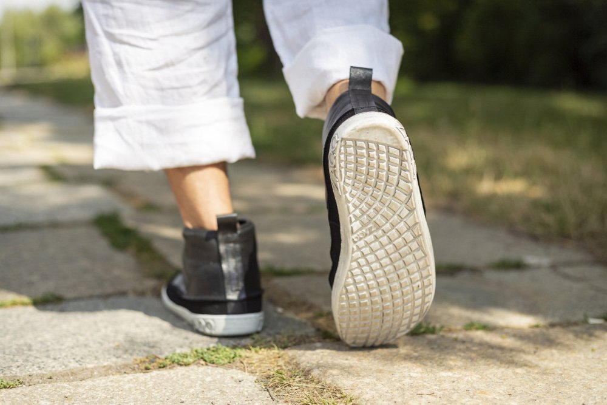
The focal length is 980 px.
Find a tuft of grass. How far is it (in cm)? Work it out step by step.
Pixel: (193, 357)
Opposite edges: (136, 362), (245, 351)
Span in pixels = sqrt((245 - 136)^2 + (362 - 351)^2) = 110 px
Physical span: about 11.5 cm
Distance from the camera = focal length * physical span / span in pixels = 980 * 11.5 / 110 = 102.5 cm
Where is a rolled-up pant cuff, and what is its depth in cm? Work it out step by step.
Pixel: (183, 129)
Opposite edges: (95, 139), (248, 130)
Span in pixels = sqrt((248 - 95)^2 + (139 - 130)^2) = 153 px
Physical span: about 16.9 cm
Distance from the camera = focal length * physical span / span in pixels = 980 * 16.9 / 153 = 108.2 cm
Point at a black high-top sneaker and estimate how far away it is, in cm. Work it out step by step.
Pixel: (374, 220)
Opposite edges: (359, 69), (386, 341)
Span in pixels = sqrt((386 - 359)^2 + (341 - 69)^2) = 273 px
Physical span: about 27.4 cm
Distance from the camera = focal length * physical span / span in pixels = 980 * 27.4 / 273 = 98.4 cm
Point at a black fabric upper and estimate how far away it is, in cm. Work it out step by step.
Pixel: (219, 269)
Opposite edges: (203, 313), (235, 214)
Span in pixels = sqrt((235 - 203)^2 + (313 - 214)^2) = 104 px
Physical span: about 11.8 cm
Distance from the camera = focal length * physical span / span in pixels = 980 * 11.8 / 104 = 111.2 cm
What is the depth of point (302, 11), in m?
1.089
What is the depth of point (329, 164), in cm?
97.6
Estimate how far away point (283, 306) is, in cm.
119.8
